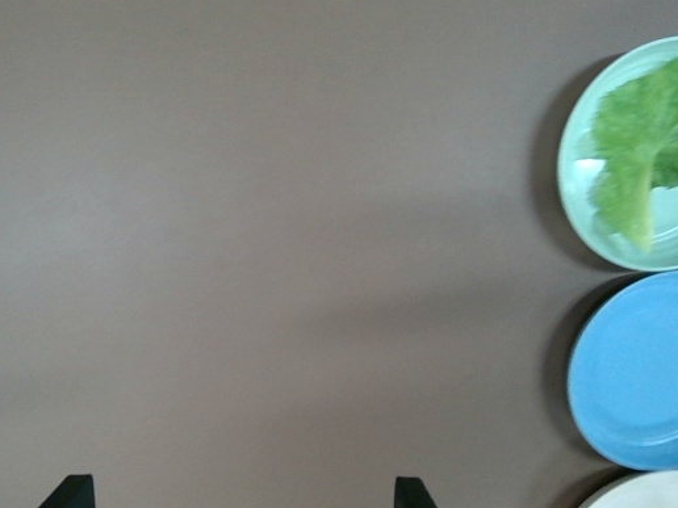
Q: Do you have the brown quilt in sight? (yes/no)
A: No.
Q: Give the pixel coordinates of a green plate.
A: [574, 190]
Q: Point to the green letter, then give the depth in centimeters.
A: I don't see the green letter anywhere in the frame.
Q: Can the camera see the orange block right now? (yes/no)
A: No.
